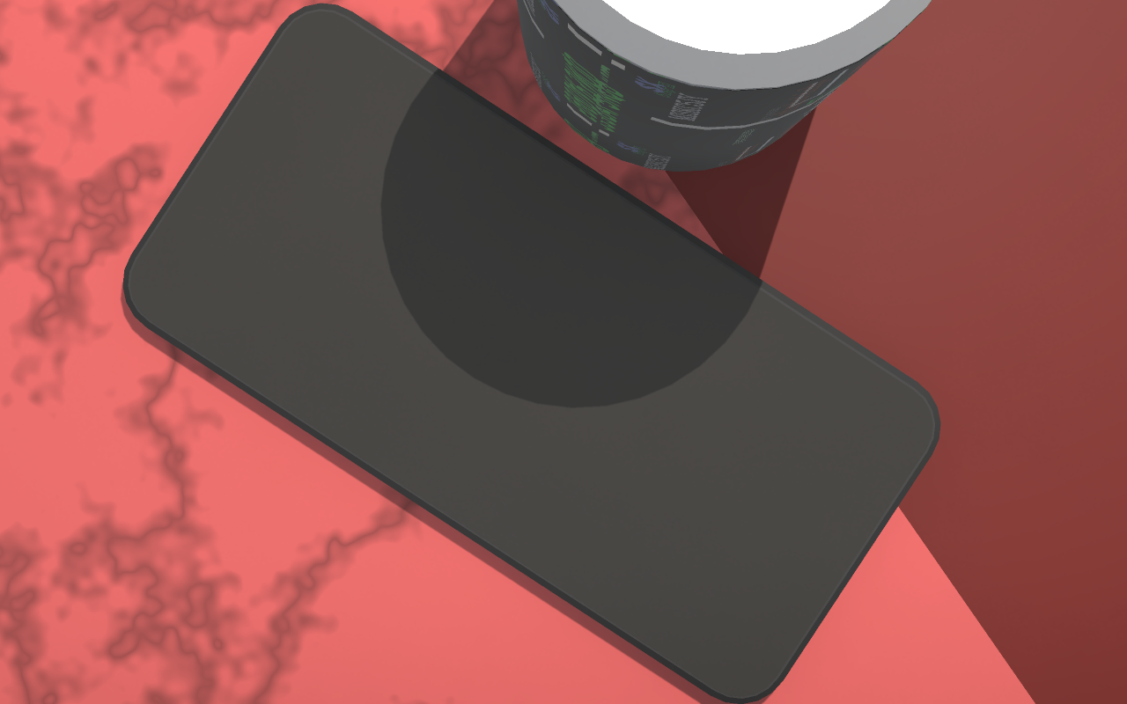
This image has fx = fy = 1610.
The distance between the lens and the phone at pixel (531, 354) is 33 cm.
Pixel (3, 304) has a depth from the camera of 33 cm.
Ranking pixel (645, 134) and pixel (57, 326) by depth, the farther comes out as pixel (57, 326).
